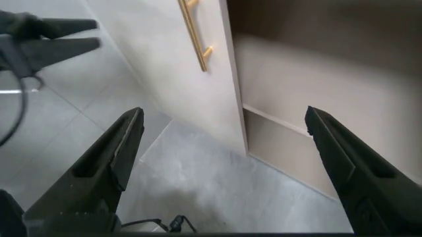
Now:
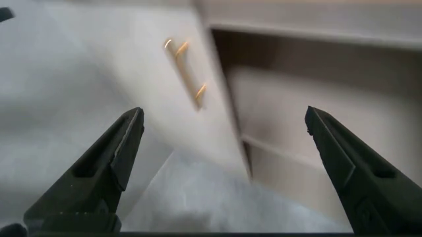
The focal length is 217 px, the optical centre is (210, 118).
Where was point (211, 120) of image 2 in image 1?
[215, 86]
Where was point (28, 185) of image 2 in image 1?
[26, 143]
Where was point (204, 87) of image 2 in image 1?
[210, 49]
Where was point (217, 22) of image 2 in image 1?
out of view
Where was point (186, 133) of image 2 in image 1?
[187, 102]
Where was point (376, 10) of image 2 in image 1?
out of view
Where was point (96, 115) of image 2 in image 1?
[96, 78]
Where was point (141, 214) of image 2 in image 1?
[137, 181]
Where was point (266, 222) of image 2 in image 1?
[257, 194]
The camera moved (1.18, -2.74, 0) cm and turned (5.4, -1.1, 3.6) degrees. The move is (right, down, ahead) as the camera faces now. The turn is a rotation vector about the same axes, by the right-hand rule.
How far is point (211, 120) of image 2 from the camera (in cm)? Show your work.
In image 1: (215, 86)
Lens distortion: small
Corrected for the turn = (215, 86) rotated by (-5.4, 1.1, -3.6) degrees = (218, 106)
Parallax in y = 106 - 120 = -14 px
Pixels from centre = 106 - 118 = -12 px
Depth = (focal length * move down - pixels from centre * move ahead) / parallax = (217 * (-2.74) - (-12) * 0) / (-14) = (-594.58 - 0) / (-14) = -594.58 / (-14) = 42.5 cm
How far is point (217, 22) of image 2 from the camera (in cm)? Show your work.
In image 1: out of view, so can't triangulate
Depth by eye ~ 24.6 cm
